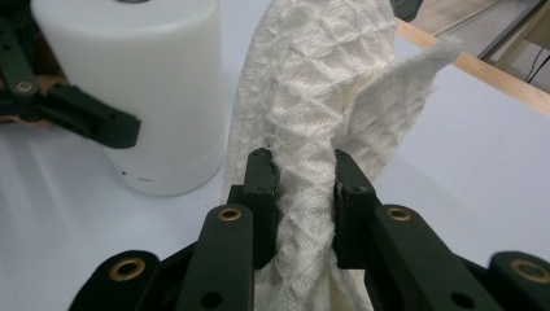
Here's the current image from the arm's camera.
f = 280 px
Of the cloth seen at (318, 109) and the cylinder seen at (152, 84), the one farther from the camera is the cylinder.
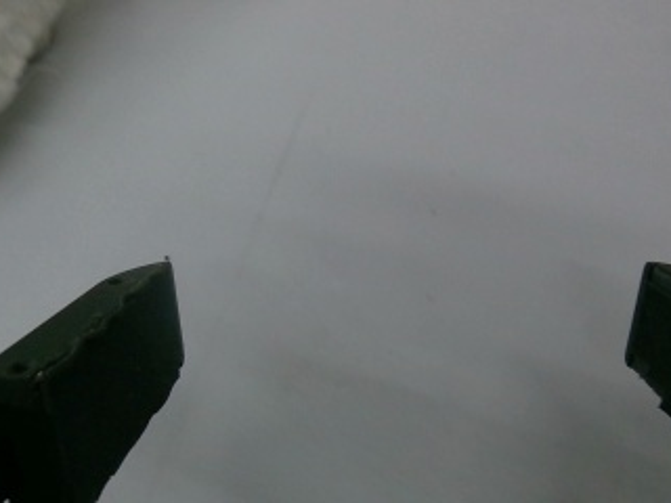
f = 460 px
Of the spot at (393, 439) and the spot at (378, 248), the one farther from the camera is the spot at (378, 248).
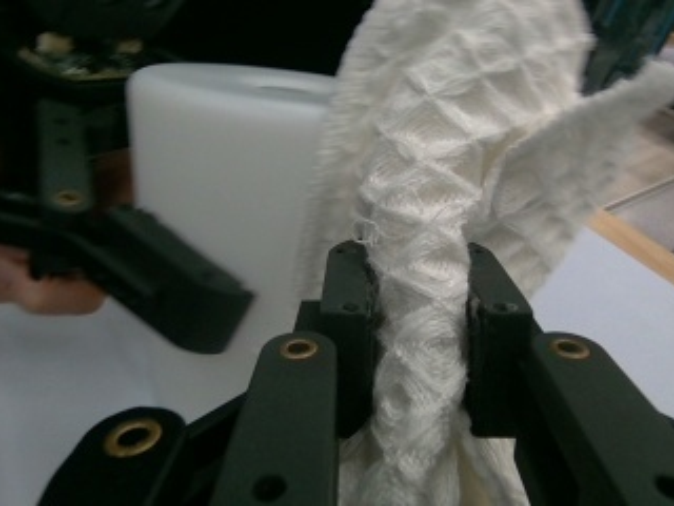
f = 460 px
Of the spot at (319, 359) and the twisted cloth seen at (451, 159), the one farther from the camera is the twisted cloth seen at (451, 159).
